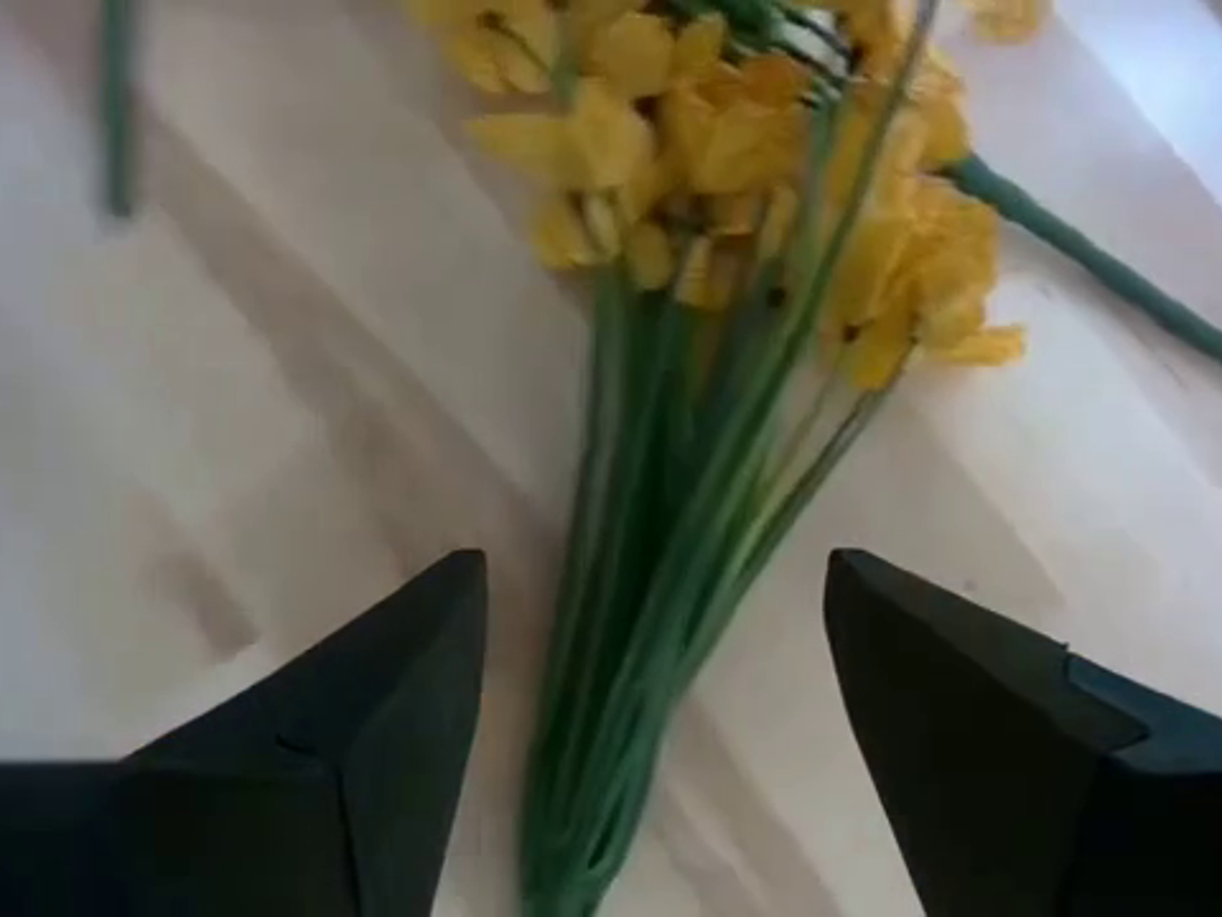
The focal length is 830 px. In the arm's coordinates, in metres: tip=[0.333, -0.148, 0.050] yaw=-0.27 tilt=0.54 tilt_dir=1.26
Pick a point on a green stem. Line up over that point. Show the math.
Green stem: pixel (1167, 314)
Where the gripper would land: (652, 592)
Gap right in the image ≈ 0.115 m
Gap up in the image ≈ 0.060 m
Image right, in the arm's axes = (cos(yaw), sin(yaw)) = (cos(-0.27), sin(-0.27)) = (0.964, -0.267)
Image up, in the arm's axes = (-sin(yaw), cos(yaw)) = (0.267, 0.964)
Move = gap right · image right + gap up · image up = 0.115 · (0.964, -0.267) + 0.060 · (0.267, 0.964) = (0.127, 0.027) m
Goal = tip + move = (0.333, -0.148) + (0.127, 0.027) = (0.460, -0.121) m
Distance to move = √(0.127² + 0.027²) = 0.130 m
Already lined up (within 0.02 m)? 0.130 ≥ 0.02, so no
